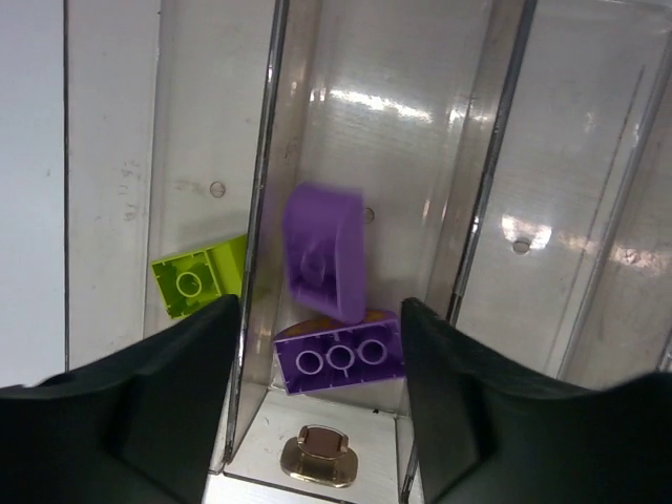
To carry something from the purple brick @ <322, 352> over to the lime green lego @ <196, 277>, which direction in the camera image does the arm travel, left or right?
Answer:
left
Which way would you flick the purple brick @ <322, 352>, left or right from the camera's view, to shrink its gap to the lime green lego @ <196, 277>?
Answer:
left
